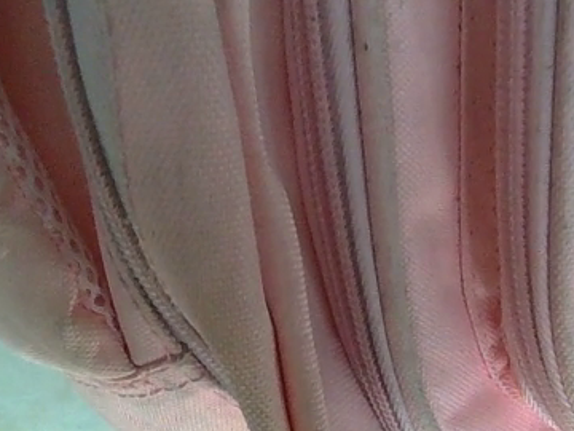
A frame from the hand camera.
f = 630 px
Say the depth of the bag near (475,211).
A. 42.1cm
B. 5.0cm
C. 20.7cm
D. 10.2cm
D
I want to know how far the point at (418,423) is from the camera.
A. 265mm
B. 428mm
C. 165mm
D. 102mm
D
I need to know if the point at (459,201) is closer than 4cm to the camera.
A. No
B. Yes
A
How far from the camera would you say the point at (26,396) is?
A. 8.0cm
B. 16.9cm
B
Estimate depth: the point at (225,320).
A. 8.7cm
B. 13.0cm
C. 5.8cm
A
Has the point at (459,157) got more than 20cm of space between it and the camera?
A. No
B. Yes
A
